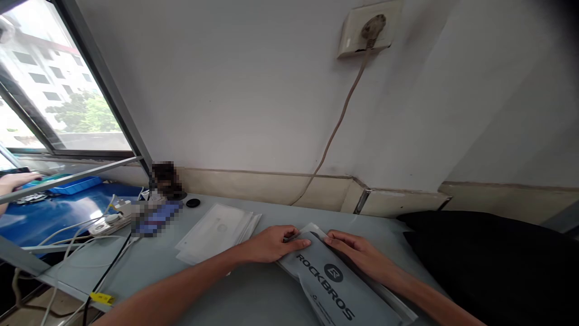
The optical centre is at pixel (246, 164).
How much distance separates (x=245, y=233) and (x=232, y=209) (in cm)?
11.2

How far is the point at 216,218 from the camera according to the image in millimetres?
446

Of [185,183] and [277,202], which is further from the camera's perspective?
[185,183]

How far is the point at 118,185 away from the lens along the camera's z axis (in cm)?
85.7

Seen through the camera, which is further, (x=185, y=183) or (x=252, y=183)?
(x=185, y=183)

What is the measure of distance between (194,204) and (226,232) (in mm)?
194

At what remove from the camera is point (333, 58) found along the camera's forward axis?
13.27 inches

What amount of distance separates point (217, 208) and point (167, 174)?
0.27 m

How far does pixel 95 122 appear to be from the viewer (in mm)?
5558

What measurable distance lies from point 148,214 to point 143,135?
396 mm

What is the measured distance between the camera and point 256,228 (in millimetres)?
411

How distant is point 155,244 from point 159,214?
0.10 meters

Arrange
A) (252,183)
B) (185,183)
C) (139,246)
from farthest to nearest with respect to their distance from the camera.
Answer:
1. (185,183)
2. (252,183)
3. (139,246)

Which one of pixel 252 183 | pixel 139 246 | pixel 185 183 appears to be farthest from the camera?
pixel 185 183

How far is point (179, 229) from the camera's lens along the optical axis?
1.526 ft

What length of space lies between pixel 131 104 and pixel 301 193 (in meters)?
0.76

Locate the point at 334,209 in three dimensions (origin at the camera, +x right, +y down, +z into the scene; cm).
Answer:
(34.3, 23.3, 55.8)

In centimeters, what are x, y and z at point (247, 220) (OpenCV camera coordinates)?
(0.6, 22.7, 43.5)

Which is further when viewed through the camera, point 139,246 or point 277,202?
point 277,202

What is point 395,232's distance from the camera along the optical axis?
1.240 ft

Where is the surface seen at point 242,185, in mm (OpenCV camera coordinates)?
(-14, 119, 597)

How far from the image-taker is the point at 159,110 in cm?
52.6

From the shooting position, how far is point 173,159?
600 mm
